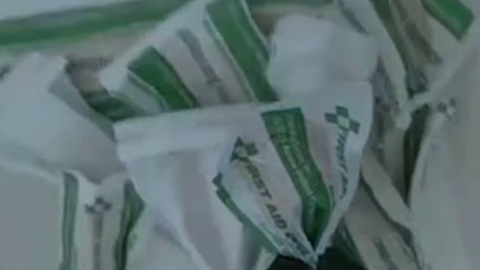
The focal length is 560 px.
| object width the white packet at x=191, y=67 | 20 millimetres. |
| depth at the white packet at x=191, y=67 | 116 millimetres. |
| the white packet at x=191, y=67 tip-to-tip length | 31 millimetres. |
